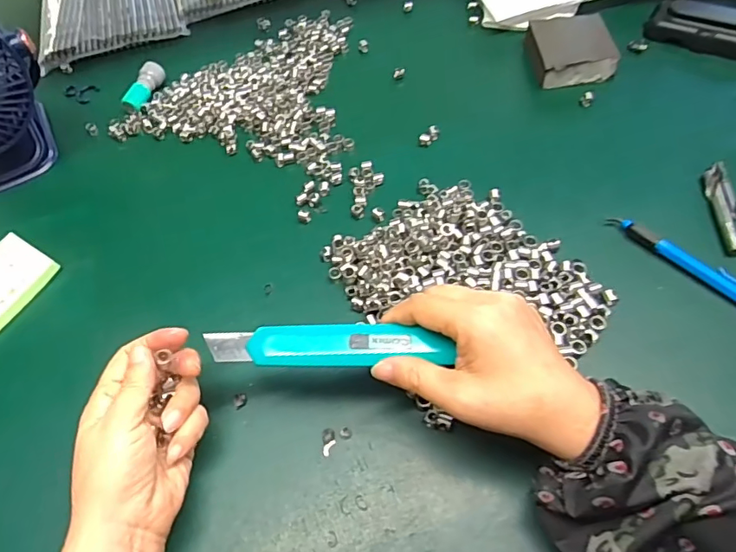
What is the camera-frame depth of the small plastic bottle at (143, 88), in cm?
54.9
